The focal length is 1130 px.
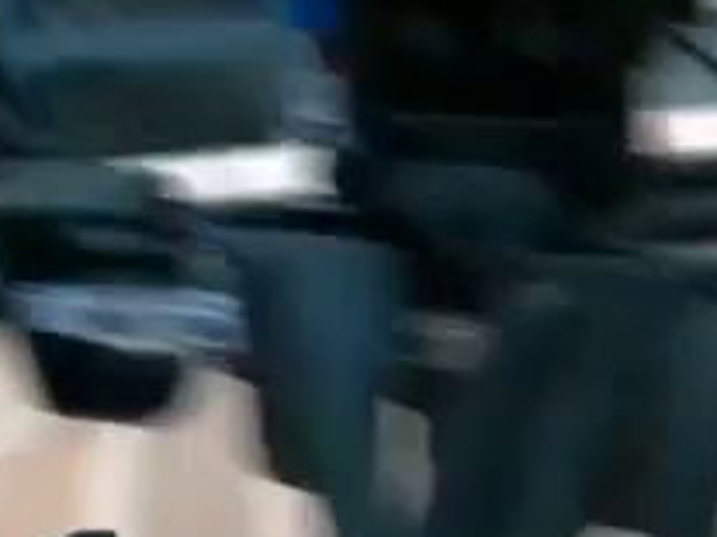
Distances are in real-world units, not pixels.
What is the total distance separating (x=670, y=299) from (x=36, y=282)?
120 mm

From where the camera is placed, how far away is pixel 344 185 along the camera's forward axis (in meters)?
0.222

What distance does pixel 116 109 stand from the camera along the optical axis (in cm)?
259.9

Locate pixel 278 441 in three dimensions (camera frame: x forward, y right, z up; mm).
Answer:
(184, -14, -29)

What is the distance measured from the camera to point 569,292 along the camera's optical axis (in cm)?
18.5

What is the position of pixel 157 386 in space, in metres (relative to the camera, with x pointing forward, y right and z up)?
(0.240, -0.044, -0.026)

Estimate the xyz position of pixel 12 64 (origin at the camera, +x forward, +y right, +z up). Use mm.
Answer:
(2491, -774, 450)

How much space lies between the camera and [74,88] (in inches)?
101.32

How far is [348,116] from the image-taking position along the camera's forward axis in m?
0.219

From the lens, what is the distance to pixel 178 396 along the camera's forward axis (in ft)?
0.806

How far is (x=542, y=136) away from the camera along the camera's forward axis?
21.3 centimetres

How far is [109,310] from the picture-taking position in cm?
22.3

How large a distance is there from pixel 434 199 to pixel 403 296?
19 mm

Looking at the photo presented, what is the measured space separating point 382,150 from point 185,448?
274 millimetres

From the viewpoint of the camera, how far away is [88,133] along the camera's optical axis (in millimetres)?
2564
